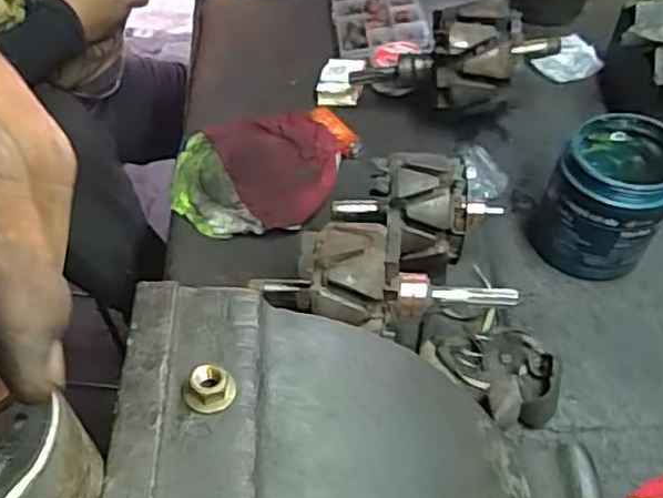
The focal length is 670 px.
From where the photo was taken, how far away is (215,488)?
192 mm

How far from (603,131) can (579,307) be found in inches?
5.73

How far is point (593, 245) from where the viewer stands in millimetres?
570

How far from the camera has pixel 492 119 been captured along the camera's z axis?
73.8cm

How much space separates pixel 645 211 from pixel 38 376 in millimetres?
506

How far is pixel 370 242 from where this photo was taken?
49.2cm

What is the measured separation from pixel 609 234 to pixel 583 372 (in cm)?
10.9

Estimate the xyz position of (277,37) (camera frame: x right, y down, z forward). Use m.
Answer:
(-0.071, -0.253, 0.872)

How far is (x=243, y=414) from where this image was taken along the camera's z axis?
210mm

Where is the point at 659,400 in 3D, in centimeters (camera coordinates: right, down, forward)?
(24.9, 12.0, 53.3)

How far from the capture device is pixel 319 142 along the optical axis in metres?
0.692

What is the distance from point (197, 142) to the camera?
0.708m

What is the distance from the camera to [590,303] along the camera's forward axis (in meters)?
0.586

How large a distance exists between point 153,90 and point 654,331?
3.031 feet

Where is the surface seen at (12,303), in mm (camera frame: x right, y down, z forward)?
(-60, 10, 122)

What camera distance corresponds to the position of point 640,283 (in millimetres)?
598

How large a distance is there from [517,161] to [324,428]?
53.2 centimetres
